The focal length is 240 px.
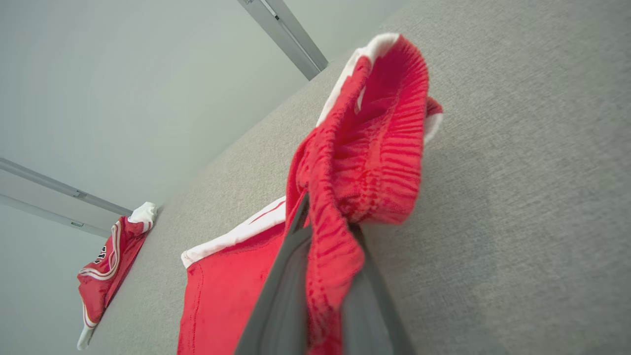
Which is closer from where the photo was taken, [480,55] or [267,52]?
[480,55]

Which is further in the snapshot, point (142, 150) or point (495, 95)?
point (142, 150)

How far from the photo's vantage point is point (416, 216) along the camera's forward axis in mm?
152

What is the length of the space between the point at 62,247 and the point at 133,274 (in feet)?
1.977

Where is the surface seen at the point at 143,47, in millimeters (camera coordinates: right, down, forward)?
(-386, -292, 533)

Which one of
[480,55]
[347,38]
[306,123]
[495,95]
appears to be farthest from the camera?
[347,38]

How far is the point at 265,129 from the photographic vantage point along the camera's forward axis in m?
0.356

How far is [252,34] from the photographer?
0.527 m

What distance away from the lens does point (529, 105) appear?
14.1 centimetres

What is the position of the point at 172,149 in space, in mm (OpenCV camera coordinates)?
(-434, -82, 739)

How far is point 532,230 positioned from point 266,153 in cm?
26.3

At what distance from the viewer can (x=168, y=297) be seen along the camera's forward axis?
0.291m

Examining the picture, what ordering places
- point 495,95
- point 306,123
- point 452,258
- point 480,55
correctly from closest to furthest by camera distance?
point 452,258
point 495,95
point 480,55
point 306,123

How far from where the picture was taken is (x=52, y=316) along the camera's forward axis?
660 mm

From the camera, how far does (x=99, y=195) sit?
86.8 cm

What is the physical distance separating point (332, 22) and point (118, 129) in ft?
2.146

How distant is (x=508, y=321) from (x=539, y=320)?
0.46 inches

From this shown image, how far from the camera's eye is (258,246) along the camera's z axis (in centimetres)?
21.7

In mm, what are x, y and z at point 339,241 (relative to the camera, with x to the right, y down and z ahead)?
(7, 19, 72)

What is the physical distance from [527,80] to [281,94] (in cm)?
54.8

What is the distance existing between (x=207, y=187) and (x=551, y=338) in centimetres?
39.5

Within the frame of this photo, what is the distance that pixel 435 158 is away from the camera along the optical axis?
162 mm

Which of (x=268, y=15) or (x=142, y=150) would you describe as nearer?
(x=268, y=15)
